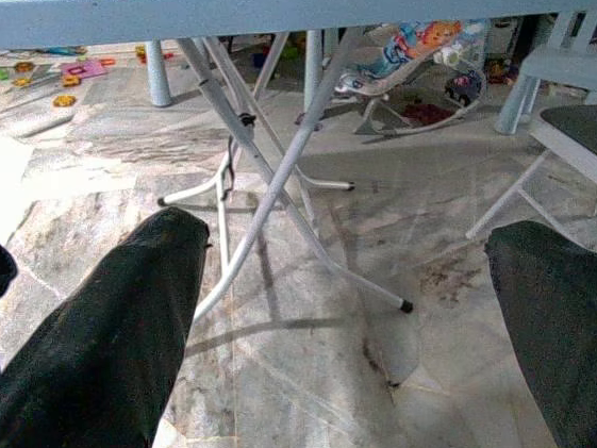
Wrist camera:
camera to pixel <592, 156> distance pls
About 77.7 cm.

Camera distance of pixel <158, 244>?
About 8.0 cm.

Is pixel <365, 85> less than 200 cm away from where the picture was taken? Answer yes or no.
yes

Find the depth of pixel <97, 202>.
Roughly 130.2 cm.

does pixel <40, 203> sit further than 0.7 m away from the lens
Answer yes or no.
yes

